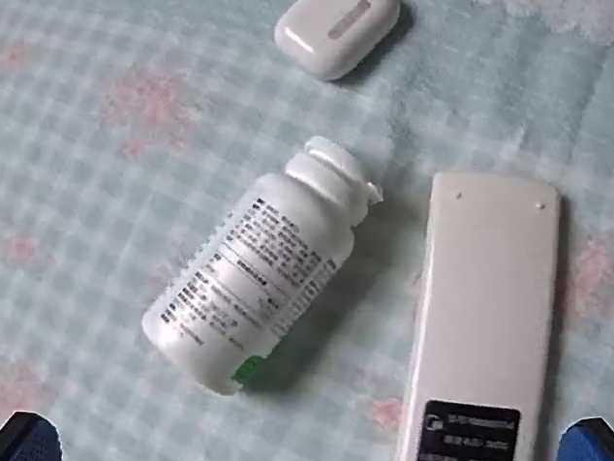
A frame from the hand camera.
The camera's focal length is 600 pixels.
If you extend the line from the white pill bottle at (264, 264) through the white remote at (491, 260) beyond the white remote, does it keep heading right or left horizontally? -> right
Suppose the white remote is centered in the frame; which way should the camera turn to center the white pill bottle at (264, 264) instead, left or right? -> left
